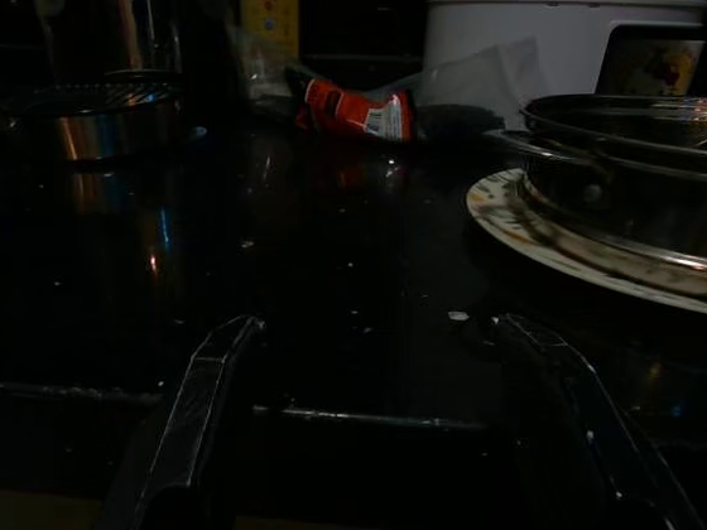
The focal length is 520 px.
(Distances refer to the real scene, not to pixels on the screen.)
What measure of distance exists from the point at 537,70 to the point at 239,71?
26.5 cm

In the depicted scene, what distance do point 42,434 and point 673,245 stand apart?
0.741ft

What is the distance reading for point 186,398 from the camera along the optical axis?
0.247 ft

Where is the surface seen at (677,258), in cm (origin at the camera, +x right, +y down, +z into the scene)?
(12.1, -0.3, 19.5)

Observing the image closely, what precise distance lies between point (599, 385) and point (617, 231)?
147 mm

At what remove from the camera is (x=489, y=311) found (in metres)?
0.19

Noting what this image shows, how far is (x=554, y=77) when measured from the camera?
1.380 feet

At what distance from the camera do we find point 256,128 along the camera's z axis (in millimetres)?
462

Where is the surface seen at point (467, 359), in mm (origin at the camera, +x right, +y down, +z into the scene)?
(37, 30, 168)

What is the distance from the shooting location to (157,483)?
6.3cm

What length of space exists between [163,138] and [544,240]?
0.29 metres

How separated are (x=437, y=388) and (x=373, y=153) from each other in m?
0.27

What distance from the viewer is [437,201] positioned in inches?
12.09

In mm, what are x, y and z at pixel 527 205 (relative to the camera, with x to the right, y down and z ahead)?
(84, -29, 253)

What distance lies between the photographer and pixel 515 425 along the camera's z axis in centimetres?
9.6

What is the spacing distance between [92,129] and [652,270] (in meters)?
0.34

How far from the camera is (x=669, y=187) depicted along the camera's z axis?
0.626 ft

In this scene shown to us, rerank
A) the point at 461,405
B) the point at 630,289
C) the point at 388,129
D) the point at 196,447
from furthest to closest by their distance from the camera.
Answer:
the point at 388,129, the point at 630,289, the point at 461,405, the point at 196,447

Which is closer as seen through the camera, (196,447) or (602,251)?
(196,447)

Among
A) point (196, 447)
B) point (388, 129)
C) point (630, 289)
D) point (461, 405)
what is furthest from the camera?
point (388, 129)

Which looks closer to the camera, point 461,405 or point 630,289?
point 461,405

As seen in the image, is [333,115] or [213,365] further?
[333,115]

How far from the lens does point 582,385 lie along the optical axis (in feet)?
0.26
